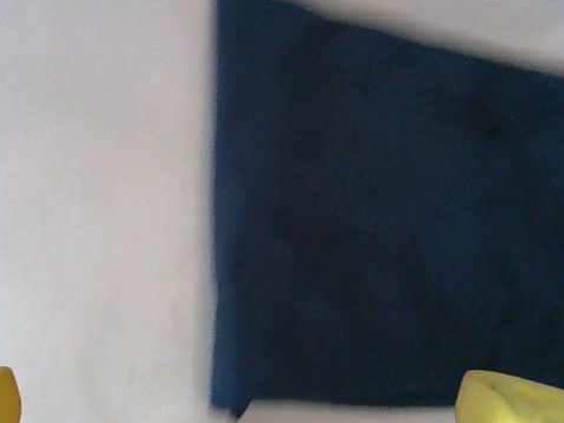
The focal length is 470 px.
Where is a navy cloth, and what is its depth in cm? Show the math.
Pixel: (416, 192)
Endpoints: (412, 406), (416, 43)
Span in the image = √((416 − 412)² + (406 − 43)²) = 363 px
True span ≈ 25.7 cm
Distance = focal length × true span / span in the image = 470 × 25.7 / 363 = 33.3 cm
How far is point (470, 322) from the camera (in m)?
0.311
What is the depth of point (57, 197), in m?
0.266
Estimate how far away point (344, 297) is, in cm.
29.3
